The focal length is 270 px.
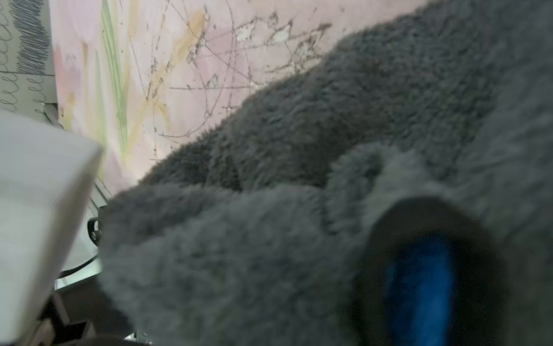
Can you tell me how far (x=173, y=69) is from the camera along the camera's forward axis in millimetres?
197

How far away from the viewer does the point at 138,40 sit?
22.3 centimetres

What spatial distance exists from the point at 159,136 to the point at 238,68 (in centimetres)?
10.2

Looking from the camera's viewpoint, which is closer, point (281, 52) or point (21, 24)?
point (281, 52)

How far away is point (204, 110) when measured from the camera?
0.593 ft

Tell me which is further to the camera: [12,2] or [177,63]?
[12,2]

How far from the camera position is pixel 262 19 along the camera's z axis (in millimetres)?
139

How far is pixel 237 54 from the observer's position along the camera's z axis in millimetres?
154

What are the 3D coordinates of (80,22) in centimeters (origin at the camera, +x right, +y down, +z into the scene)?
(-18.8, -13.5, 29.3)

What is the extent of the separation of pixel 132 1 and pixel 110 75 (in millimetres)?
74

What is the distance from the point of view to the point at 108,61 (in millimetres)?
264

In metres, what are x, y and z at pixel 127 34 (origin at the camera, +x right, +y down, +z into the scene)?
(-0.116, -0.101, 0.233)

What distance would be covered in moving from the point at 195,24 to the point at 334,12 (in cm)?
9.7

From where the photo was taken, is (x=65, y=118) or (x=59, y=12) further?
(x=65, y=118)

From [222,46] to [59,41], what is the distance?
28.9 cm

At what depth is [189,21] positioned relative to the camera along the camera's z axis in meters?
0.18

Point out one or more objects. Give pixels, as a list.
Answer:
- fluffy dark grey microfibre cloth [262,261]

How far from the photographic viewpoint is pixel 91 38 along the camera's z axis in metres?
0.28
